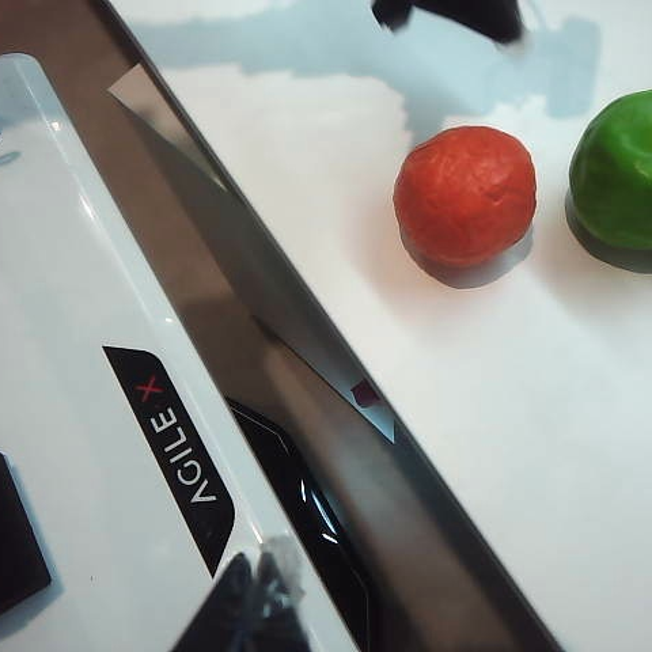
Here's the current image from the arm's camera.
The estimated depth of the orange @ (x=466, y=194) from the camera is 29.6 centimeters.
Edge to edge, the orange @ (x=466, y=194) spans 6.9 centimeters.
